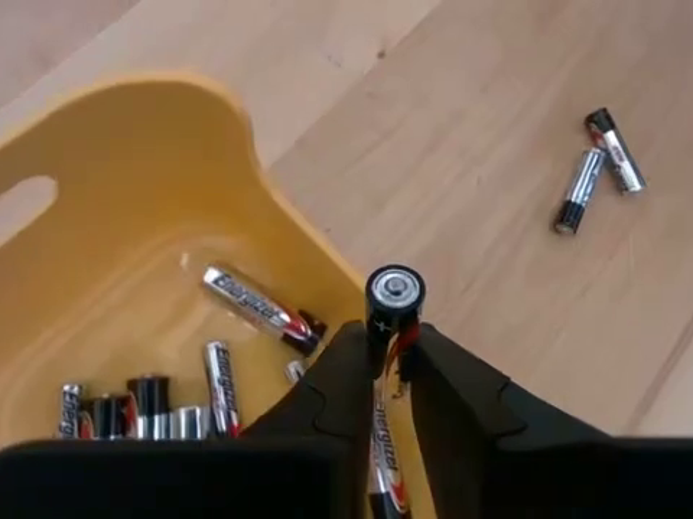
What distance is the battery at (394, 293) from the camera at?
I'd estimate 0.090m.
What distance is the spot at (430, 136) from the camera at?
I'd estimate 0.213m.
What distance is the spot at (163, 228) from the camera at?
I'd estimate 0.178m.
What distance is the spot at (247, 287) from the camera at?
I'd estimate 0.177m.
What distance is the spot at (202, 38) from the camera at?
I'd estimate 0.203m.
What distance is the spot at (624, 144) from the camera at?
I'd estimate 0.221m.
